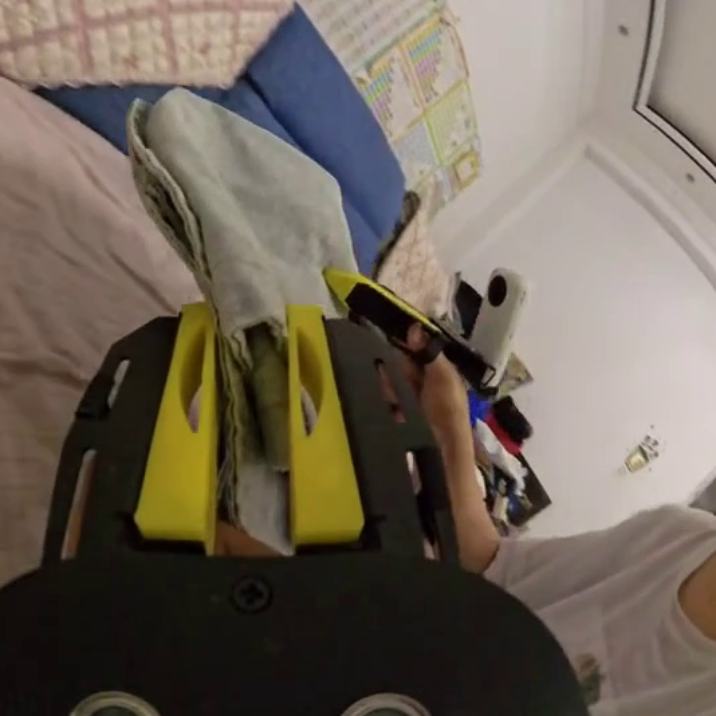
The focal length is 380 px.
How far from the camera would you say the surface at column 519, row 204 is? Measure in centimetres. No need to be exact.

367 cm

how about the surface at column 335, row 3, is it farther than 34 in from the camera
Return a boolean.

True

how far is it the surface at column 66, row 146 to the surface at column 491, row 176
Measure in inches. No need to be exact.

137 in

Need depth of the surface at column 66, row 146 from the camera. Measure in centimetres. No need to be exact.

51 cm

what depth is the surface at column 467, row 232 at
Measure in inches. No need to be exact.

147 in

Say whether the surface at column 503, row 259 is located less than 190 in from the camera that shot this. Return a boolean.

True

